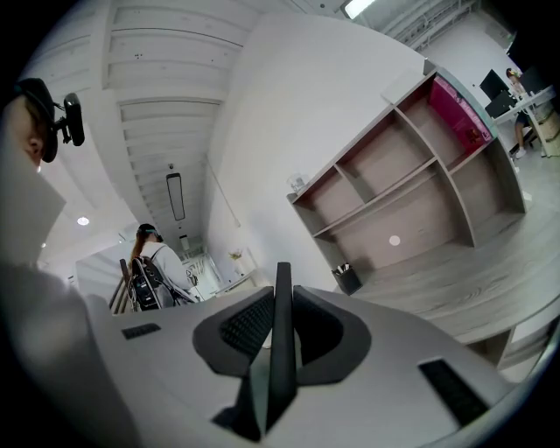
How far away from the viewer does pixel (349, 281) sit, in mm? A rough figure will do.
561 mm

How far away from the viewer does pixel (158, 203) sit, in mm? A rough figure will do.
2052 mm

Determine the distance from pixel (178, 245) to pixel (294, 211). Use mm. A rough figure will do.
5082 mm

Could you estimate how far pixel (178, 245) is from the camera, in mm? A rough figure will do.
4089 mm

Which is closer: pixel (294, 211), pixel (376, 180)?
Pixel (376, 180)

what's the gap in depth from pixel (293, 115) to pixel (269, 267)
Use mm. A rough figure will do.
727 mm

